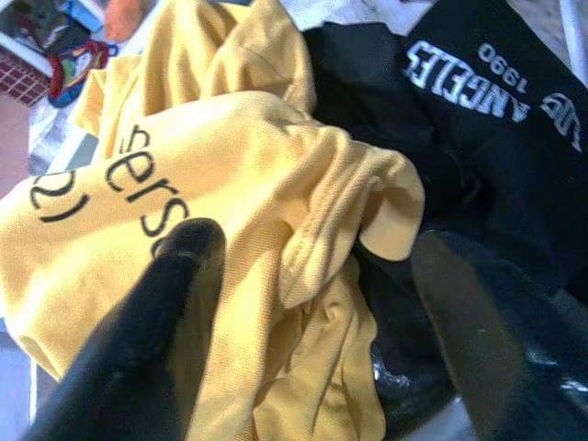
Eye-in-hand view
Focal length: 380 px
ok so the point at x=508, y=286 and the point at x=560, y=167, which one is further away from the camera in this shot
Answer: The point at x=560, y=167.
Which of the point at x=433, y=260 or the point at x=225, y=173 is the shorter distance from the camera?
Answer: The point at x=433, y=260.
Would you say the point at x=284, y=116 lies more than 400 millimetres from where the camera is?
Answer: No.
Camera distance of the point at x=250, y=400? I need it in mm. Roughly is fine. Don't use digits.
Answer: One hundred fifty-one millimetres.
Give me the range from the camera to the point at x=403, y=171. I need it in mm. Roughly is fine. Don't use digits.
Answer: One hundred forty-eight millimetres.
Compute the norm of the vector from the point at x=250, y=400 to the point at x=225, y=173. I need it in mm. Roughly is fine. Don't use digits.
Answer: Ninety-six millimetres.
